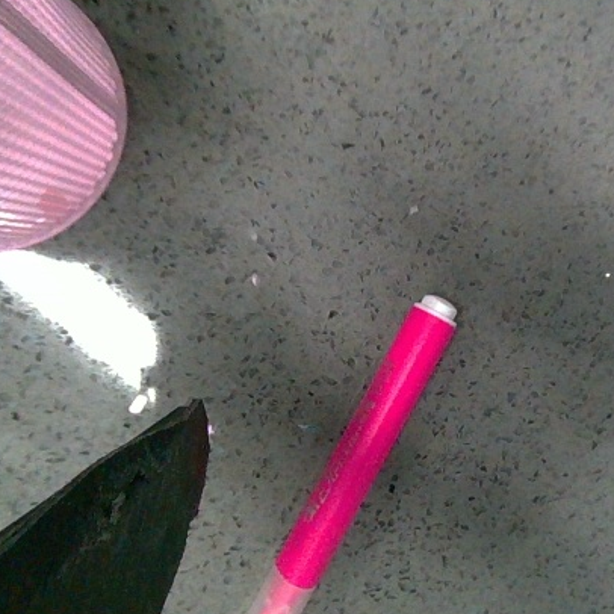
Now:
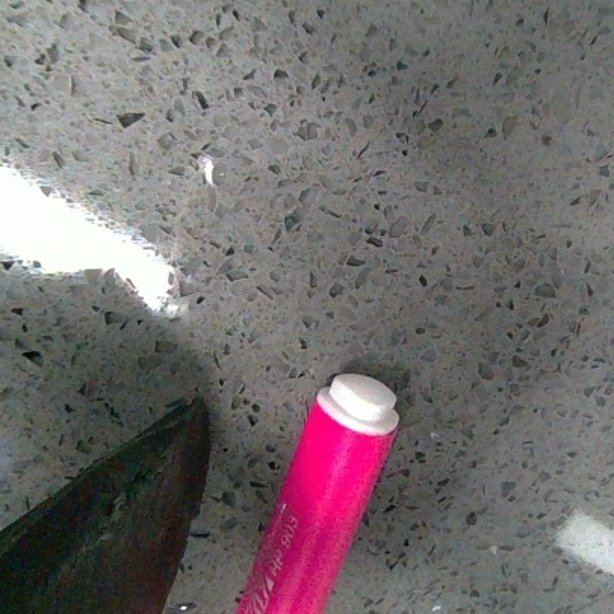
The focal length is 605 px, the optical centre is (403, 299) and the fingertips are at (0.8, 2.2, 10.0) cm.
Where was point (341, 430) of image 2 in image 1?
[428, 316]
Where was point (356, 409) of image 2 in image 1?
[437, 307]
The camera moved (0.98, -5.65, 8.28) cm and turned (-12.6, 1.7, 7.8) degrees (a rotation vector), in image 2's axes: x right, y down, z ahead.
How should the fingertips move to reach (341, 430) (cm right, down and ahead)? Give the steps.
Match in image 1: (428, 316)
Lens distortion: small
With the camera's turn undone = (428, 316) rotated by (12.6, -1.7, -7.8) degrees = (403, 180)
Parallax in y = 180 - 430 = -250 px
Pixels from centre = 180 - 299 = -119 px
Depth = (focal length × move down - pixels from centre × move ahead) / parallax = (605 × (-5.65) - (-119) × 8.28) / (-250) = (-3418.25 - (-985.32)) / (-250) = -2432.93 / (-250) = 9.7 cm
Right of the camera = (x - centre x) × depth / focal length = (341 - 403) × 9.7 / 605 = -1.0 cm
Down from the camera = (y - centre y) × depth / focal length = (430 - 299) × 9.7 / 605 = 2.1 cm
Offset = (right, down, depth) - fingertips = (-1.0, 2.1, 9.7) - (0.8, 2.2, 10.0) = (-1.8, -0.1, -0.3) cm
Between the fingers? yes
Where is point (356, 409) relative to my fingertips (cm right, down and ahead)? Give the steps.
Match in image 1: (437, 307)
Lens distortion: small
With the camera's turn undone = (437, 307) rotated by (12.6, -1.7, -7.8) degrees = (411, 169)
Parallax in y = 169 - 409 = -240 px
Pixels from centre = 169 - 299 = -130 px
Depth = (focal length × move down - pixels from centre × move ahead) / parallax = (605 × (-5.65) - (-130) × 8.28) / (-240) = (-3418.25 - (-1076.4)) / (-240) = -2341.85 / (-240) = 9.8 cm
Right of the camera = (x - centre x) × depth / focal length = (356 - 403) × 9.8 / 605 = -0.8 cm
Down from the camera = (y - centre y) × depth / focal length = (409 - 299) × 9.8 / 605 = 1.8 cm
Offset = (right, down, depth) - fingertips = (-0.8, 1.8, 9.8) - (0.8, 2.2, 10.0) = (-1.6, -0.4, -0.2) cm
Between the fingers? yes
